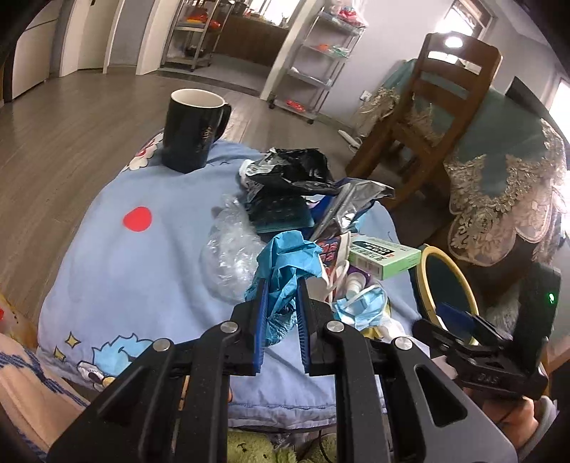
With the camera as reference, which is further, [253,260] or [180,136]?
[180,136]

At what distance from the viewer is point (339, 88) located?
4.598 ft

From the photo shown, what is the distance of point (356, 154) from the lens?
41.35 inches

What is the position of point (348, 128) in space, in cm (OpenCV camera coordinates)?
(56.1, -89.3, 166.1)

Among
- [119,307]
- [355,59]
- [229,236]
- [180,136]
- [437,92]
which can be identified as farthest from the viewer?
[355,59]

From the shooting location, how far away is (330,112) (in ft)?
5.17

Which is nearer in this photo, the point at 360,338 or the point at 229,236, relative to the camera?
the point at 360,338

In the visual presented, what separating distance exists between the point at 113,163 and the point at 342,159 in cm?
117.6

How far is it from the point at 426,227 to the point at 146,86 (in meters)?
2.11

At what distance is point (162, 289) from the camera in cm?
18.8

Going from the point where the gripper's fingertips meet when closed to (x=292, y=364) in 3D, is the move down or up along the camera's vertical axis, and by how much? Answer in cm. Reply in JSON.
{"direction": "down", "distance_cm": 9.5}

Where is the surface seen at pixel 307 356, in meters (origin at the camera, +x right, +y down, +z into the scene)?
(0.009, 0.041, 0.065)

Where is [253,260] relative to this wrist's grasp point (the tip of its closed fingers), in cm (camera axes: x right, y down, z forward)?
(-2.9, -0.6, 9.2)

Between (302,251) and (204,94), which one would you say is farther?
(204,94)

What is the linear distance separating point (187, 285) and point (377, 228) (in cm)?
35.9

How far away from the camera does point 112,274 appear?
170mm

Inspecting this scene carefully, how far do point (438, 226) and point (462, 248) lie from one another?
3.532 ft

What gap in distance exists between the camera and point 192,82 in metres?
1.31

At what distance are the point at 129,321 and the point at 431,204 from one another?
76.43 inches

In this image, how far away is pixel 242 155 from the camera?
37.3 cm

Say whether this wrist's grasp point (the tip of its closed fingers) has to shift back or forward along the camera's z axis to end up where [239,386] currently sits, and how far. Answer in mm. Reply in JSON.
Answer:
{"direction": "forward", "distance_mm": 24}

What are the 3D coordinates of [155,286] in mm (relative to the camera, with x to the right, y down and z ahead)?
(-126, 53, 186)

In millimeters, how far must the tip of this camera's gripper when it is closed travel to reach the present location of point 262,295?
33

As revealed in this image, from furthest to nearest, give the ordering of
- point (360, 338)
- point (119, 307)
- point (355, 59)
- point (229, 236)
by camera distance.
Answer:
point (355, 59) → point (229, 236) → point (119, 307) → point (360, 338)

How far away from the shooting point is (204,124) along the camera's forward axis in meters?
0.26

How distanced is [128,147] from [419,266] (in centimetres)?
96.8

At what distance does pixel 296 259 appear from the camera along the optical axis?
0.403 feet
